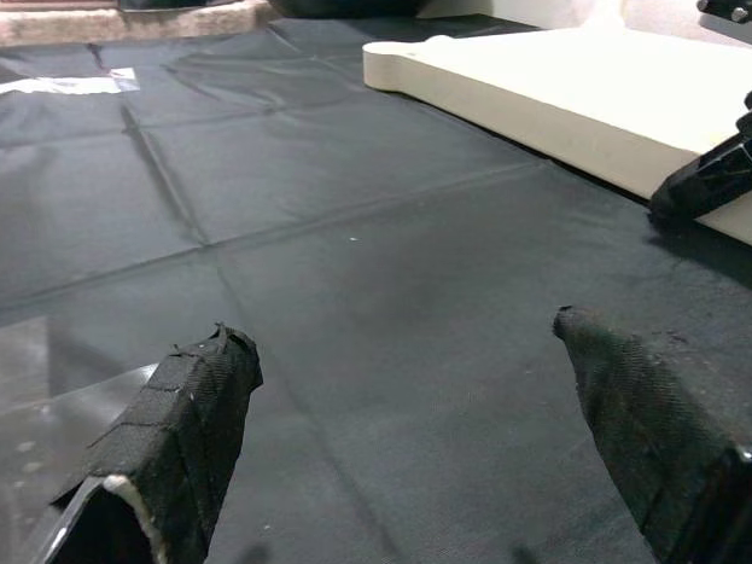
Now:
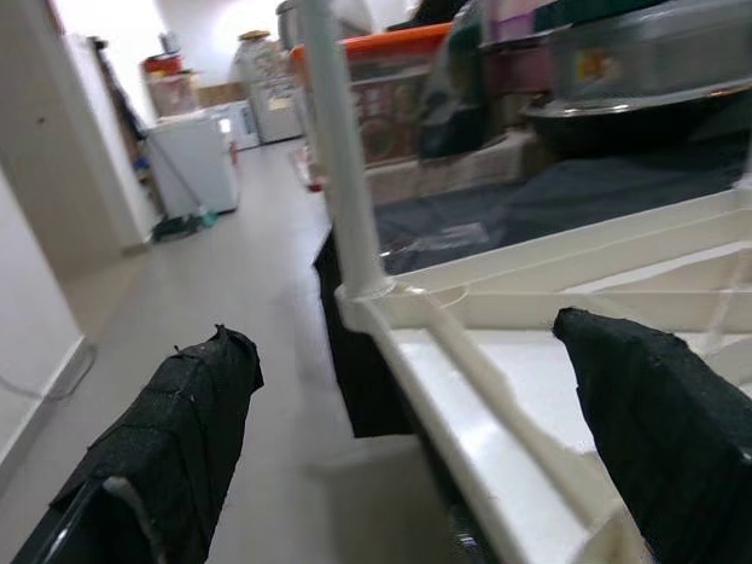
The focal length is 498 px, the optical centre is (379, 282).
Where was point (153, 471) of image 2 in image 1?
on the gripper
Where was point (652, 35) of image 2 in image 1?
out of view
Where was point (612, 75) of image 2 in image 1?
out of view
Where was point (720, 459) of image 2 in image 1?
on the gripper
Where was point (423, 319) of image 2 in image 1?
out of view
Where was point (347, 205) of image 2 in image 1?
out of view
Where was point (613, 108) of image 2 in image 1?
out of view
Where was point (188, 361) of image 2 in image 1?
on the gripper
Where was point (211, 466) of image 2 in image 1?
on the gripper
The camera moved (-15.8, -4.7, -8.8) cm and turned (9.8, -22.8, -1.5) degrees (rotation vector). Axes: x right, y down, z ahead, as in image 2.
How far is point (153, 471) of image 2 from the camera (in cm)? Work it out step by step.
Same point in image 1: it moves with the camera, so can't triangulate
Depth ≈ 6.3 cm
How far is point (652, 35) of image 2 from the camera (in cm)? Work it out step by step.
Same point in image 1: out of view, so can't triangulate
Depth ≈ 82.2 cm
